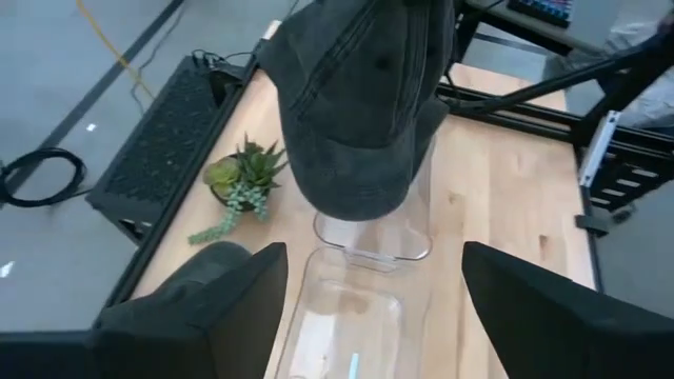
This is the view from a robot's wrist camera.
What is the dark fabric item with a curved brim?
It is a baseball cap.

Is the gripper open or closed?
It is open.

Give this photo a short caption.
A gripper's view of a wooden table with headwear, a clear plastic container and a small succulent arrangement.

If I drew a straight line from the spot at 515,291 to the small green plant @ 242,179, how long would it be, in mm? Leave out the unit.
493

